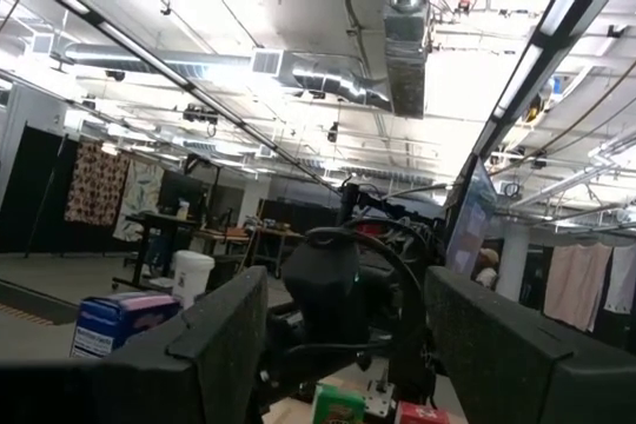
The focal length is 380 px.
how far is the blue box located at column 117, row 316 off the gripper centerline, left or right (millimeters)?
left: 175 millimeters
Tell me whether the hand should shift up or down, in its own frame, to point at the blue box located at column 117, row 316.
down
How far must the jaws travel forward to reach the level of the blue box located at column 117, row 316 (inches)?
6.8 inches
